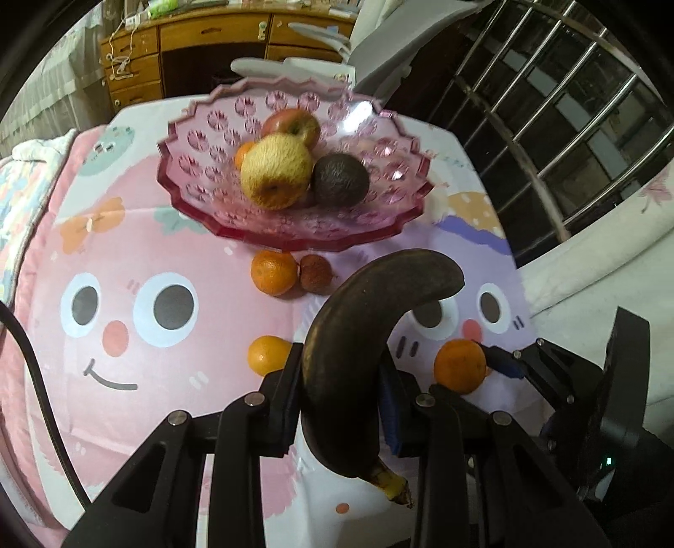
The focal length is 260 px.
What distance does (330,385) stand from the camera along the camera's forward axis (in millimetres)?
92

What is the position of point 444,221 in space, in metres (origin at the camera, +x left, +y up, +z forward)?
(-0.143, 0.085, 0.313)

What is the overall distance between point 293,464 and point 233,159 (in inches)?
12.17

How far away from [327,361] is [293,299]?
13.7cm

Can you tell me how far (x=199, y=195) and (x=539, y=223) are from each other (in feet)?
1.822

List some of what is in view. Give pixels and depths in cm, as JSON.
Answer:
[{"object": "cartoon cloth", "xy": [139, 304], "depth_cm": 18.5}, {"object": "dark round fruit", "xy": [340, 180], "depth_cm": 21.0}, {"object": "red apple", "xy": [295, 124], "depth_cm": 23.4}, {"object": "small reddish fruit", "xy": [315, 273], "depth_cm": 21.5}, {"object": "yellow-green fruit", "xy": [276, 171], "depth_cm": 19.2}, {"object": "pink bowl", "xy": [198, 169], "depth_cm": 20.9}]

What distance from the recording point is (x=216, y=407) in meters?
0.175

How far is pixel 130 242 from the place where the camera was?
0.201m

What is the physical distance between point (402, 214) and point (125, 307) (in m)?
0.261

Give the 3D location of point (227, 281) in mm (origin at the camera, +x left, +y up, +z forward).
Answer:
(96, 4, 216)

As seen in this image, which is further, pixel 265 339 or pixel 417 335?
pixel 417 335

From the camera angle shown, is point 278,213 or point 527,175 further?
point 527,175

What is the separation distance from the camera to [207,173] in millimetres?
217

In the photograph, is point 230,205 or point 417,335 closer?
point 230,205

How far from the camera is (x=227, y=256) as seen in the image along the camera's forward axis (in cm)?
22.4

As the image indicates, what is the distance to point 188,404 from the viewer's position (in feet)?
0.555

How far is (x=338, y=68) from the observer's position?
0.658 metres

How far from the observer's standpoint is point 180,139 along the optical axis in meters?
0.192
